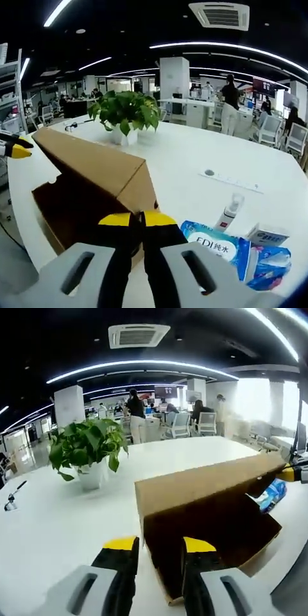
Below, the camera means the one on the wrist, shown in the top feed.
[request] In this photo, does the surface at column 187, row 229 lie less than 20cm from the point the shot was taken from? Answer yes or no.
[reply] No
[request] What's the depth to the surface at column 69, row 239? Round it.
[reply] 22cm
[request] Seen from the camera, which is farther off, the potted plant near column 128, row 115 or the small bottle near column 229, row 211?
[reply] The potted plant
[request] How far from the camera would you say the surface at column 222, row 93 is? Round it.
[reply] 224cm
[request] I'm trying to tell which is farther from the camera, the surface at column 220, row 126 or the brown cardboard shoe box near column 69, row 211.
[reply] The surface at column 220, row 126
